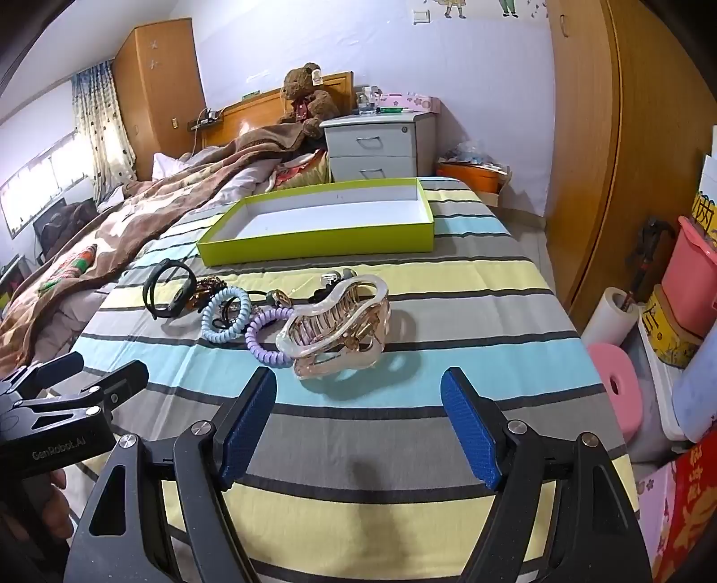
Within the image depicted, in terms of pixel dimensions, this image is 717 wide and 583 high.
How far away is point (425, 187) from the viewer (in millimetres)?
419

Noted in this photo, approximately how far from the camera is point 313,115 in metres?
1.070

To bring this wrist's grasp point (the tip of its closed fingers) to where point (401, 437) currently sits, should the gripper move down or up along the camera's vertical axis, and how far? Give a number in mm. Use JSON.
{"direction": "down", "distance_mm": 41}

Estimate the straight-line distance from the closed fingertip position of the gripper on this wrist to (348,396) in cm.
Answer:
4.4

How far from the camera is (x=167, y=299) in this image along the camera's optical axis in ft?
0.895

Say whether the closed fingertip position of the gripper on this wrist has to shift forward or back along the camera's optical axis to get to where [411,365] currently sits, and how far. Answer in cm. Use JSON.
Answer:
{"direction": "forward", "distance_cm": 4.9}

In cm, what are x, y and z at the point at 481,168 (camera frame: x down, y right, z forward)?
(-60.0, 56.4, 105.9)

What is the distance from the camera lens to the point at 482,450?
6.8 cm

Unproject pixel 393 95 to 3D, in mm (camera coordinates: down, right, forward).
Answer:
(-997, 176, 1058)

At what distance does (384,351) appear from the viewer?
0.190m

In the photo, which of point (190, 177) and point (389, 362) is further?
point (190, 177)

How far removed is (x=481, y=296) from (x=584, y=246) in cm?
64.6

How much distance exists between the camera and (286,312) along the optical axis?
0.219 meters

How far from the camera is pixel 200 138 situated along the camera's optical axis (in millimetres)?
1755

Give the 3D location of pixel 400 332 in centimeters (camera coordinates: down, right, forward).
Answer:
(2.3, 3.2, 20.1)

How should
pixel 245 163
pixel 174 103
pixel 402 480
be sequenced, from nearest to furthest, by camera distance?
pixel 402 480 < pixel 245 163 < pixel 174 103

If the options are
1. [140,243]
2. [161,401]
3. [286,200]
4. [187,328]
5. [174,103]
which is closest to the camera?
[161,401]

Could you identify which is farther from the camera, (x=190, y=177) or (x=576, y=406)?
(x=190, y=177)

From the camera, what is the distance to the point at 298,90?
3.362ft

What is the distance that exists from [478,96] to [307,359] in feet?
4.817

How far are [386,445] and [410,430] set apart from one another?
16 mm

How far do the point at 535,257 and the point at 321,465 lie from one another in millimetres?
1286

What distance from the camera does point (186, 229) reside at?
0.442 metres

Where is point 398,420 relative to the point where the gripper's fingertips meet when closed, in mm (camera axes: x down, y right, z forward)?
(33, 23, 21)

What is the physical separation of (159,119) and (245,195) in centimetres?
169.3

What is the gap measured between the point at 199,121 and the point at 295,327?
2.373 m
